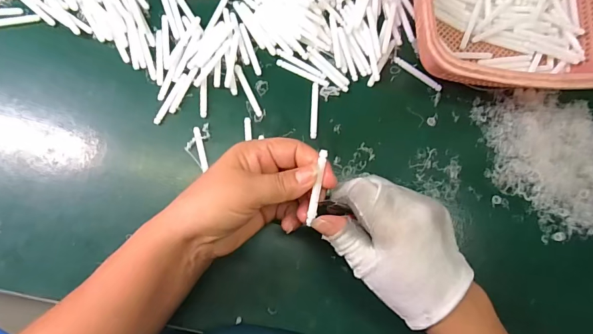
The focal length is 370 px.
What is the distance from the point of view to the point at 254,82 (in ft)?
1.27

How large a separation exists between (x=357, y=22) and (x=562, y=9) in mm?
222

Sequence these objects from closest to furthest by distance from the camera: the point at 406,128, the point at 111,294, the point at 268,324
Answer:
the point at 111,294 → the point at 268,324 → the point at 406,128

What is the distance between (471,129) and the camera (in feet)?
1.30

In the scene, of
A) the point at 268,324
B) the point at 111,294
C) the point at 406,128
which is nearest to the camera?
the point at 111,294

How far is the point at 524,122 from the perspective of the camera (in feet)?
1.26

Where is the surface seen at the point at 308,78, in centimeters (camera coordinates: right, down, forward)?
(1.2, -9.3, 39.0)

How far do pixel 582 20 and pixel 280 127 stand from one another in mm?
346

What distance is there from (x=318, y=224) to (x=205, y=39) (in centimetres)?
23.5

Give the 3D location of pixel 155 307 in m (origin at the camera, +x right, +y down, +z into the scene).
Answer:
(-0.108, 0.108, 0.285)

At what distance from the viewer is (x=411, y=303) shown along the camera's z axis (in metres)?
0.26

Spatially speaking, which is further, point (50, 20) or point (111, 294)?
point (50, 20)

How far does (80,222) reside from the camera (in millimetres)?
358

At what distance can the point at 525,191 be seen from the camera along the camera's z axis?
387mm

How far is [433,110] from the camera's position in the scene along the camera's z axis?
39.4 cm

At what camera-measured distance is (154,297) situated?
28.2 centimetres

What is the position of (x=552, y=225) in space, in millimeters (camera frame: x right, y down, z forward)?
(263, 60, 380)

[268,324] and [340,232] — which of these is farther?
[268,324]

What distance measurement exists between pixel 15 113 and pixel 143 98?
0.13 meters

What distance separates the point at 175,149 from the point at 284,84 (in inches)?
5.13

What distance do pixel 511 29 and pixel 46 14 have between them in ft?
1.60

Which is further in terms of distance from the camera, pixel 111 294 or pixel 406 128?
pixel 406 128

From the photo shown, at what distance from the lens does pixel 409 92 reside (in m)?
0.40
